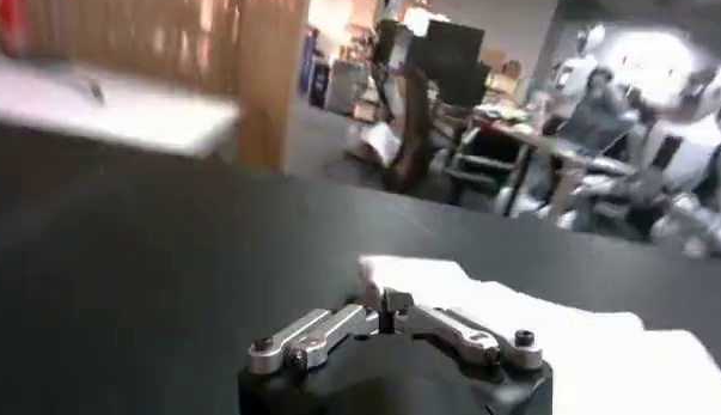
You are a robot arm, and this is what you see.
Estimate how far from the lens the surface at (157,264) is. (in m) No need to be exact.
Maybe 0.3 m.

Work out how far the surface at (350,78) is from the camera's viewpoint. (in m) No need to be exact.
About 5.8 m from the camera.

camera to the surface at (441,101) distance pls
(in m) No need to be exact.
Approximately 2.6 m.

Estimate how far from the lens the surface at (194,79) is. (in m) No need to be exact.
Depth: 1.2 m.

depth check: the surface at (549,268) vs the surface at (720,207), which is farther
Farther: the surface at (720,207)

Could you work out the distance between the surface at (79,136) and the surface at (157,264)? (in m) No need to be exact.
Just about 0.3 m.

